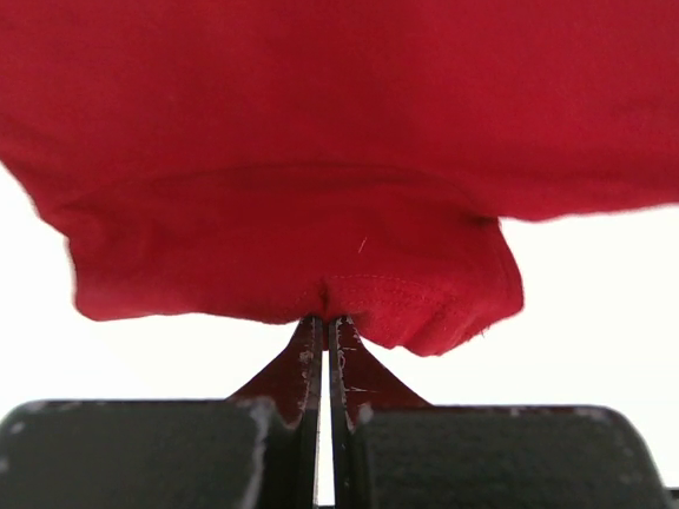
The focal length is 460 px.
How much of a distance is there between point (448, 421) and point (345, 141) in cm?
19.4

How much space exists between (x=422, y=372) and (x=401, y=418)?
22.9cm

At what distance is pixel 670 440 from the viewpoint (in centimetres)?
26.8

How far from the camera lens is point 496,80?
205mm

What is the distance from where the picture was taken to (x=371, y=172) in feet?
0.716

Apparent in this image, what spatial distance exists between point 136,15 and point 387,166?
0.423ft

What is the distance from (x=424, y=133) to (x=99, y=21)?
0.153m

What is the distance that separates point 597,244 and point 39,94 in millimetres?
281

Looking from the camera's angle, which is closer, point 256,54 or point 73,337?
point 256,54

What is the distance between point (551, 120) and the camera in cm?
21.0

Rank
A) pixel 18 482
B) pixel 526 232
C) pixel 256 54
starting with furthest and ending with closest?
pixel 526 232
pixel 256 54
pixel 18 482

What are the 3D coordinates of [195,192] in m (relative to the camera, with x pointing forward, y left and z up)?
(0.221, 0.069, 0.030)

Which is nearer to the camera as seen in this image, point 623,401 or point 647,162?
point 647,162

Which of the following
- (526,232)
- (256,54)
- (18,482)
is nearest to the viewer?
(18,482)

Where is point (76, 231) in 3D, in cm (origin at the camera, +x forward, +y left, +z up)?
(21.9, 12.7, 1.1)

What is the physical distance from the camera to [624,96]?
0.674ft

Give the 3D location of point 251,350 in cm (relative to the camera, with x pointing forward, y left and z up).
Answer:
(25.3, 4.9, -5.3)

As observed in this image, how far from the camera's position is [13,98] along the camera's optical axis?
209 mm

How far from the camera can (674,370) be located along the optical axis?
10.12 inches

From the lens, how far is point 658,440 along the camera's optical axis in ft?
0.879

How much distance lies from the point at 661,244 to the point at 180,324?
25.7 centimetres

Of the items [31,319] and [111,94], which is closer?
[111,94]

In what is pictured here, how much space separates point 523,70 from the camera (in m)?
0.204
